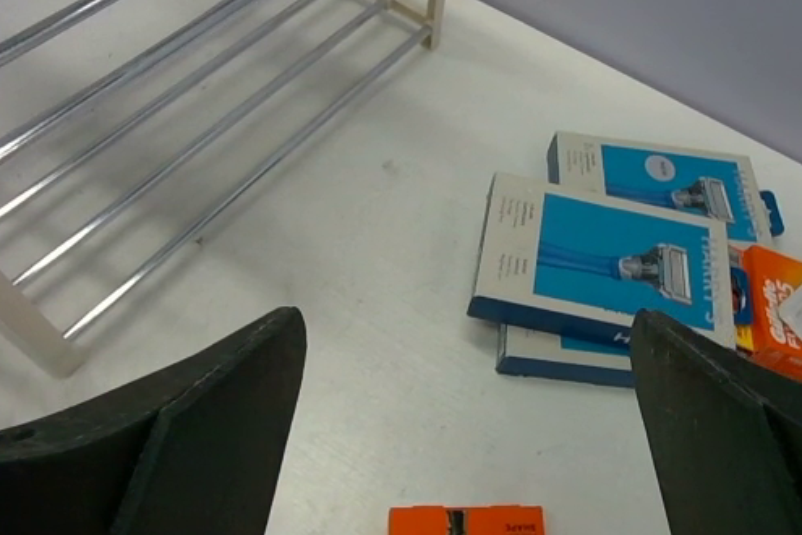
The Gillette blister pack seen at 574,261 lies at roughly 47 cm from the camera.
Based on the photo, the length of the Gillette blister pack seen at 574,261 is estimated at 19 cm.
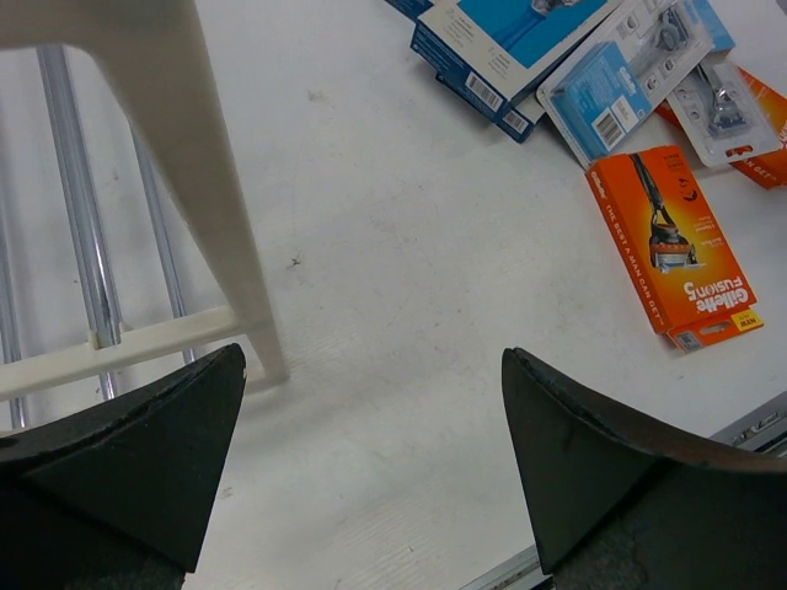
The orange box seen at 697,298 lies at roughly 44 cm from the camera.
Based on the photo, the length of the orange box seen at 697,298 is estimated at 19 cm.
